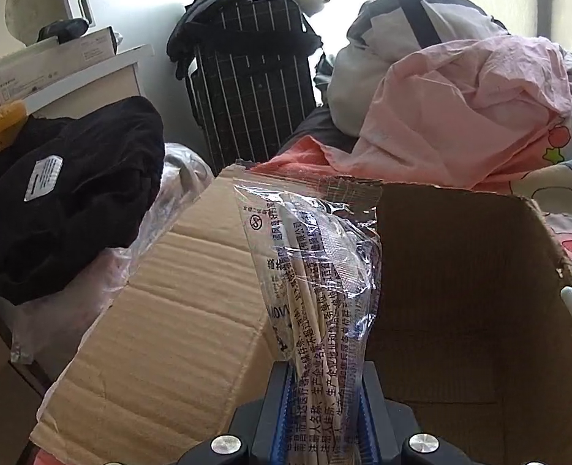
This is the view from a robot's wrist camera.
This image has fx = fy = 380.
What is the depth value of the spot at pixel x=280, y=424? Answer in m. 0.082
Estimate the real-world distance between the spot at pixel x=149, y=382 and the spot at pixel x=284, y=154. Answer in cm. 53.1
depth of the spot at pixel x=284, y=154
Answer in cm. 63.8
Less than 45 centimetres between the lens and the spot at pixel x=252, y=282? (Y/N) Y.
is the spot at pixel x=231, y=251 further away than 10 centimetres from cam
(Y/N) Y.
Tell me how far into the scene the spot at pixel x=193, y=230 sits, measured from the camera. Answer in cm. 23.0
